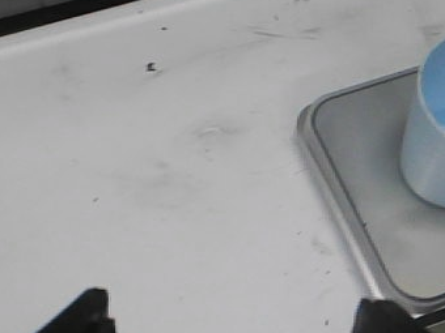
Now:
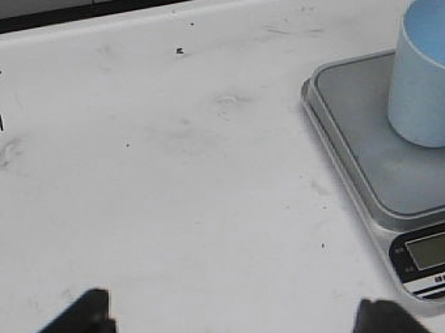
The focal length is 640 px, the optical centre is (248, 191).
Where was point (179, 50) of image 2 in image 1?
[151, 66]
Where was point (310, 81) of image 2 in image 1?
[308, 115]
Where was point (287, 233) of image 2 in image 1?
[283, 310]
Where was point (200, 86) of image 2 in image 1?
[177, 115]
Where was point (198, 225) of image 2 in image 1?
[180, 304]
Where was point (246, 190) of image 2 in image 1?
[235, 254]
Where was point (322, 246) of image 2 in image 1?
[325, 325]
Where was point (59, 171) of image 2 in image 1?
[15, 241]
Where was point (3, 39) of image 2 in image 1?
out of view
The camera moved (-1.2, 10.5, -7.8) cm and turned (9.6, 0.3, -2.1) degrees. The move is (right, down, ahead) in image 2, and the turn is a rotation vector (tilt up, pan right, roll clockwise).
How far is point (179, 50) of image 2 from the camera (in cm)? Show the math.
Match in image 1: (151, 66)
Lens distortion: small
Without the rotation = (151, 66) rotated by (-9.6, -0.3, 2.1) degrees = (152, 171)
Shift in y = 171 - 50 = 121 px
Pixels from centre = 171 - 191 = -20 px
Depth = (focal length * move down - pixels from centre * move ahead) / shift = (640 * 10.5 - (-20) * (-7.8)) / 121 = (6720 - 156) / 121 = 6564 / 121 = 54.2 cm
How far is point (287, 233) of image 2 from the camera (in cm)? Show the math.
Match in image 1: (283, 310)
Lens distortion: small
Without the rotation = (283, 310) rotated by (-9.6, -0.3, 2.1) degrees = (275, 427)
Shift in y = 427 - 233 = 194 px
Pixels from centre = 427 - 191 = 236 px
Depth = (focal length * move down - pixels from centre * move ahead) / shift = (640 * 10.5 - 236 * (-7.8)) / 194 = (6720 - (-1840.8)) / 194 = 8560.8 / 194 = 44.1 cm
